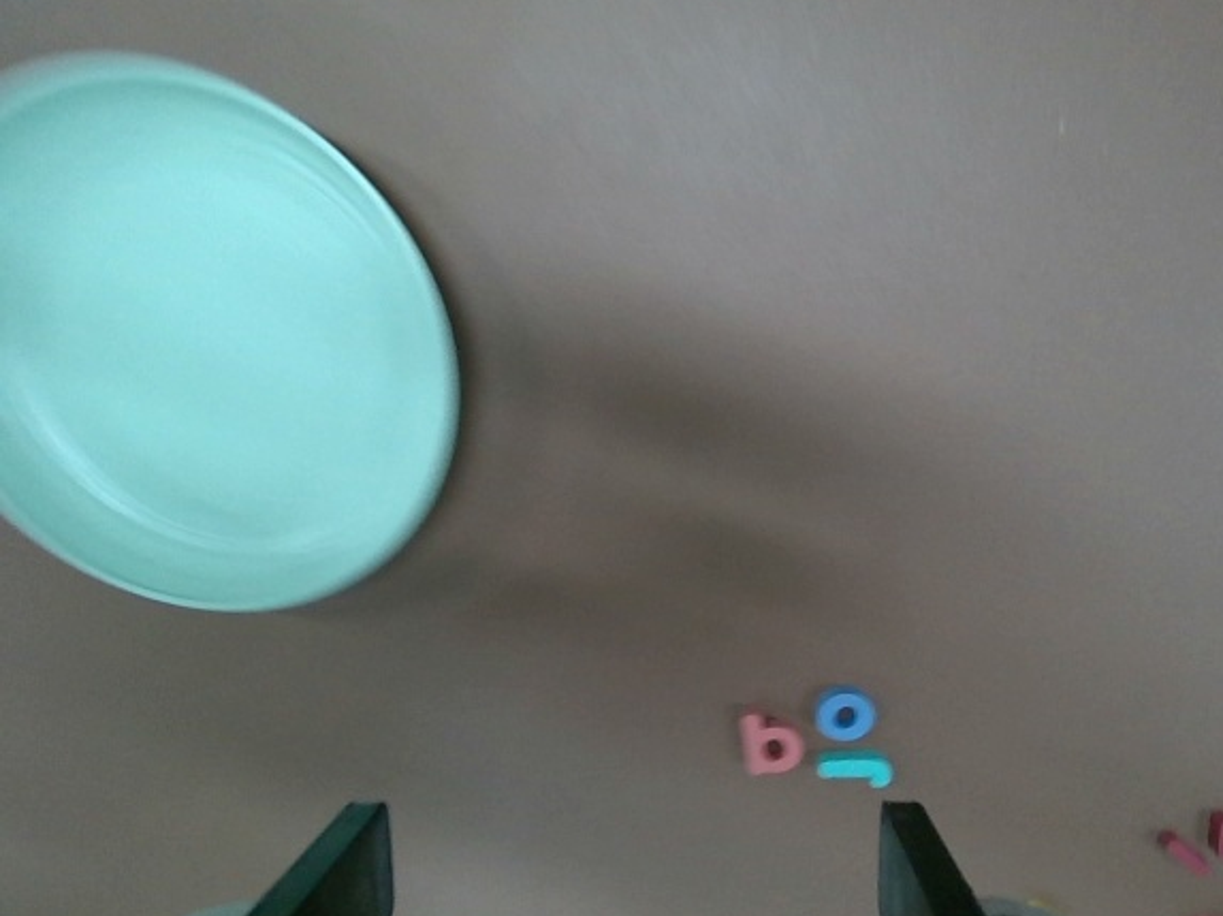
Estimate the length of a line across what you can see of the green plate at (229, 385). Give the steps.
Actual size ≈ 19.8 cm
Opposite edges: (229, 82), (229, 609)
Size in the image = 609 - 82 = 527 px
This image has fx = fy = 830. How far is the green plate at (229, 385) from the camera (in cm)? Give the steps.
Distance from the camera = focal length · actual size / size in the image = 830 · 19.8 / 527 = 31.2 cm
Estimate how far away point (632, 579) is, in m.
0.358
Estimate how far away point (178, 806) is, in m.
0.400
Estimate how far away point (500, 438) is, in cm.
33.8
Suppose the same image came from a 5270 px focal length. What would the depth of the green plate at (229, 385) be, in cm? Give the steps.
Distance from the camera = focal length · actual size / size in the image = 5270 · 19.8 / 527 = 198.0 cm
